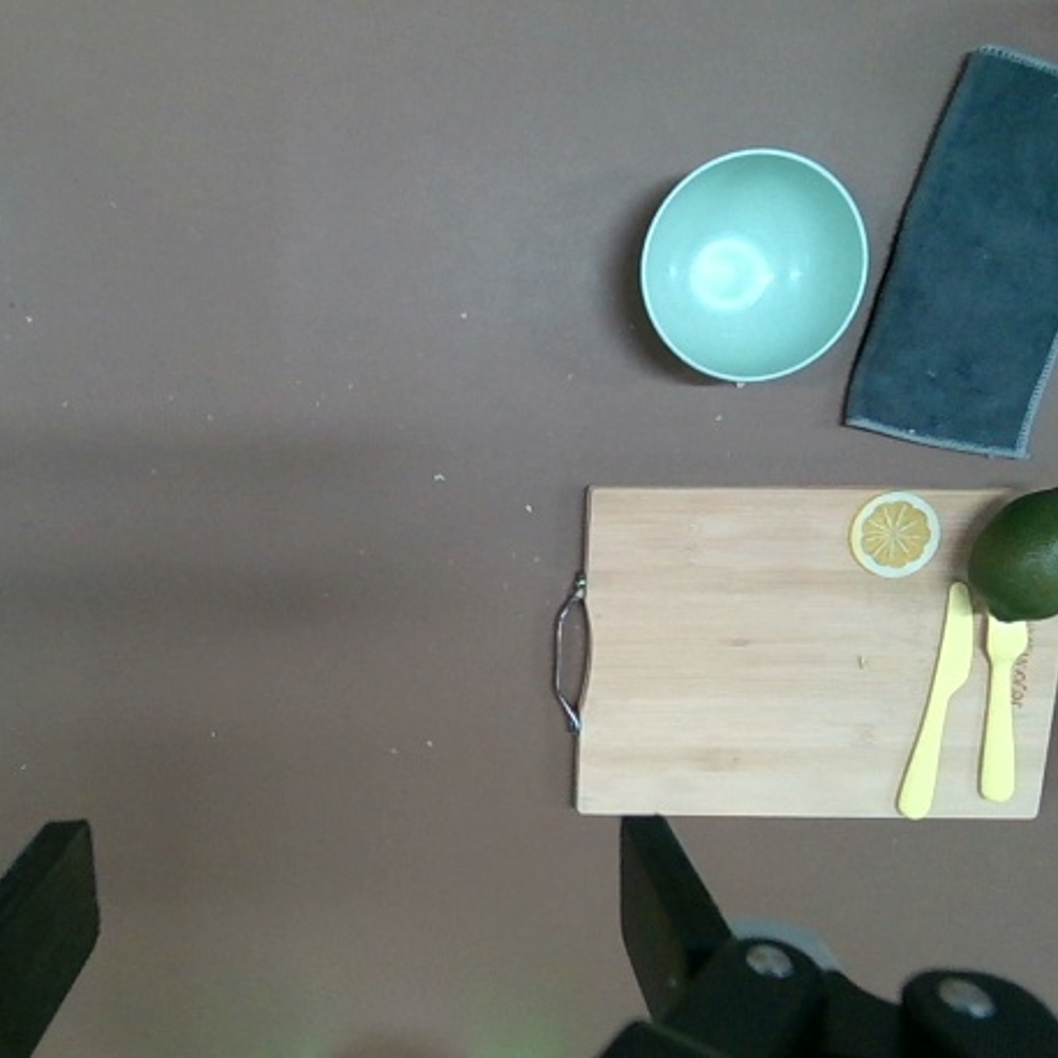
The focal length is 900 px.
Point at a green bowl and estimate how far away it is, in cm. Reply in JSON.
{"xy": [754, 259], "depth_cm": 56.2}
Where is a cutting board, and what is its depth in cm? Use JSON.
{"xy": [761, 671], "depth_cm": 61.3}
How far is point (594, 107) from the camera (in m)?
0.558
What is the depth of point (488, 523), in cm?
61.0
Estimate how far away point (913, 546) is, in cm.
59.2
